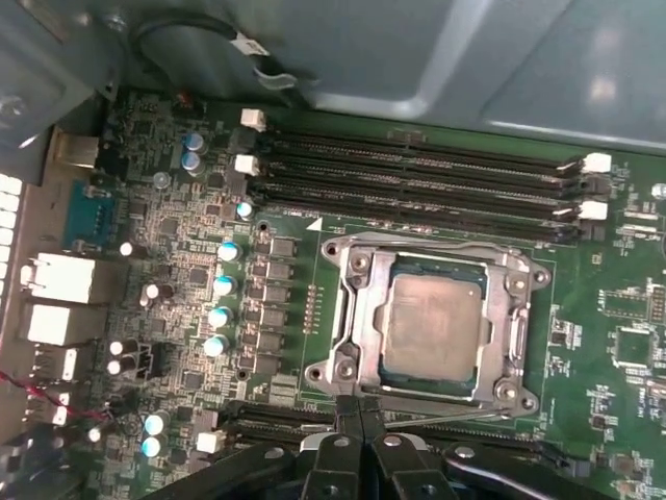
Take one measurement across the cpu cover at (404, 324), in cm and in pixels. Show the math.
True span ~ 8.3 cm
Endpoints: (334, 317), (526, 336)
Apparent span = sqrt((526 - 334)**2 + (336 - 317)**2) = 193 px
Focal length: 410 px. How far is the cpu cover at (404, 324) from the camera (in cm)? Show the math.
Depth = focal length * true span / apparent span = 410 * 8.3 / 193 = 17.6 cm
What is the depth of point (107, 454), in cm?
17.9
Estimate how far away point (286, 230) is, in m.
0.187
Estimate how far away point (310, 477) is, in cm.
9.1
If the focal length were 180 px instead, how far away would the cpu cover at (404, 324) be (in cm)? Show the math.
Depth = focal length * true span / apparent span = 180 * 8.3 / 193 = 7.7 cm
